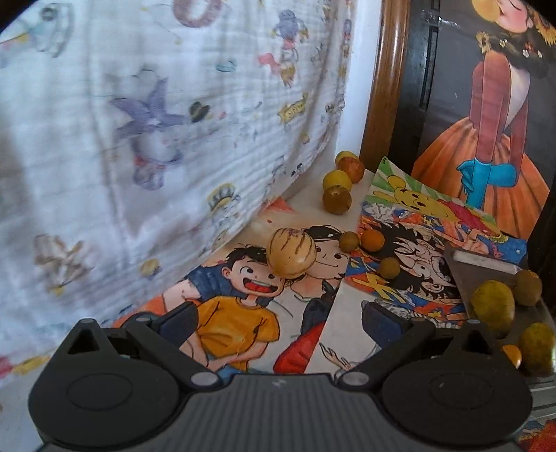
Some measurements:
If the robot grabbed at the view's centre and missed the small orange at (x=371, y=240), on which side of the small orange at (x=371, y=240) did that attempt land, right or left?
left
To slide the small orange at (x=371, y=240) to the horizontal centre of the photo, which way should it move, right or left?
left
